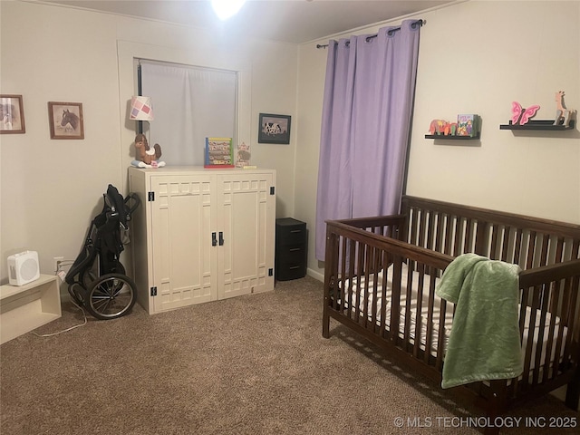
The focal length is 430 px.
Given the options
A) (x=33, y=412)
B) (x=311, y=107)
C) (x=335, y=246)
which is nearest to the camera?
(x=33, y=412)

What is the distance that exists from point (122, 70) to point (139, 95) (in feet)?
0.76

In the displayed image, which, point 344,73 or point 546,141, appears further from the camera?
point 344,73

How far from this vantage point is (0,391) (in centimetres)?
226

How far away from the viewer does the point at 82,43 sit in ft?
10.6

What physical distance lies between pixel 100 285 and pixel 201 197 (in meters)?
0.99

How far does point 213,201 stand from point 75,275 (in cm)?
115

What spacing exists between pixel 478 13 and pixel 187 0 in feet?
6.21

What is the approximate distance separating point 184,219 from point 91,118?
1.09 meters

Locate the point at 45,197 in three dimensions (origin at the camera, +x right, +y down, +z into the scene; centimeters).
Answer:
(-186, -15, 327)

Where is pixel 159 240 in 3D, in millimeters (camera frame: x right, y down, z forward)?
(-981, 173, 3225)

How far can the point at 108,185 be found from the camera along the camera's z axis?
346cm

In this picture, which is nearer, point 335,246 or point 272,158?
point 335,246

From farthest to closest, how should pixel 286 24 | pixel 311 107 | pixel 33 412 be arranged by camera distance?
pixel 311 107 > pixel 286 24 > pixel 33 412

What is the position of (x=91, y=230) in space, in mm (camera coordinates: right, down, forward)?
(-1596, 105, 3453)

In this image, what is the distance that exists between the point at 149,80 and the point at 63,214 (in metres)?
1.28

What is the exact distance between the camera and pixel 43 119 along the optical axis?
3182mm

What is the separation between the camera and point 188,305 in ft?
11.3

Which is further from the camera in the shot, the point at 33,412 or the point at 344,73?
the point at 344,73

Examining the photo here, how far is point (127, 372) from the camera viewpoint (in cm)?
249

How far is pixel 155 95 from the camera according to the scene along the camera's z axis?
361cm

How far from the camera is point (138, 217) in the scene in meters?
3.36

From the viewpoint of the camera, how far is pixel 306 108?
4.21 m
